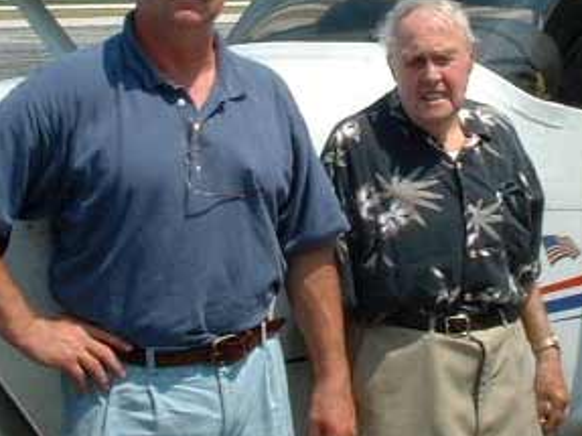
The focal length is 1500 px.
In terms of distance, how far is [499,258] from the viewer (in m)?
3.13

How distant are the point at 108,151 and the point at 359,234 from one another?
0.65 metres

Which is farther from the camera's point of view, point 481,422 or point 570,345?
point 570,345

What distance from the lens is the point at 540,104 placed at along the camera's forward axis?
3.80 meters

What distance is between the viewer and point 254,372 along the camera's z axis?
2.84 metres

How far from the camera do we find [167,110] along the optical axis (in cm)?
271

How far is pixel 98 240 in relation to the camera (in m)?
2.72

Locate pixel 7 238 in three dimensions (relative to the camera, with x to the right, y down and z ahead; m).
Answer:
(-0.50, 0.04, 2.70)

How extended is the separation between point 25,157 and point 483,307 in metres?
1.03

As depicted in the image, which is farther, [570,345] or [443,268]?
[570,345]

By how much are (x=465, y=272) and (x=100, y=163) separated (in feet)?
2.77

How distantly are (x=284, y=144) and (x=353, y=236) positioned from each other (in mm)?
338

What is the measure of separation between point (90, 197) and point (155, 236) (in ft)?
0.44

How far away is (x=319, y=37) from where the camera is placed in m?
4.12

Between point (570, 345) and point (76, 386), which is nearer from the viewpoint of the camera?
point (76, 386)

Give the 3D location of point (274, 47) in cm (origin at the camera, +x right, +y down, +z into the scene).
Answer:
(-4, -44, 390)

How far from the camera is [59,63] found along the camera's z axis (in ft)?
8.93

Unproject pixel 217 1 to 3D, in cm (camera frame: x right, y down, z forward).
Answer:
(-13, -40, 279)

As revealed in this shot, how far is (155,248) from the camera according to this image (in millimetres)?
2694

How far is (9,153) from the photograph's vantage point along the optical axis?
266cm

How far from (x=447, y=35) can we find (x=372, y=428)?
833mm
